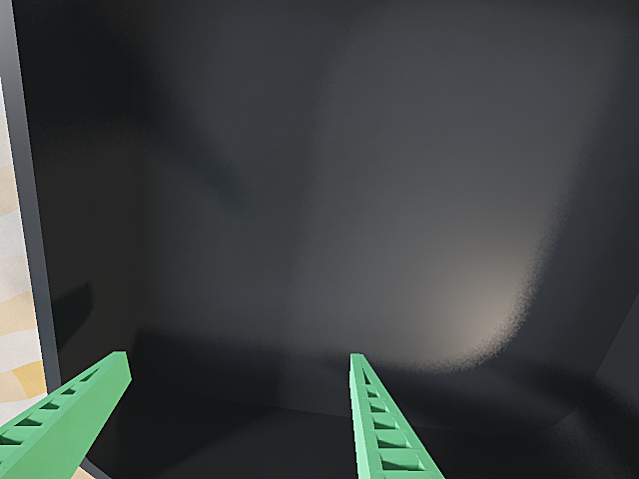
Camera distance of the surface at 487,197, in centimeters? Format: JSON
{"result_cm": 15}

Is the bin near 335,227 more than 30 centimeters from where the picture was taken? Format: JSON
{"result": false}

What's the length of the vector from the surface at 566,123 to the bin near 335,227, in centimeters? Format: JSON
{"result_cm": 10}

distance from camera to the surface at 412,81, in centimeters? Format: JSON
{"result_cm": 13}

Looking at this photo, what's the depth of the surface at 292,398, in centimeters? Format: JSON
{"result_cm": 18}

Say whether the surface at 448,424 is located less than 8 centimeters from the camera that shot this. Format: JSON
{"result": false}

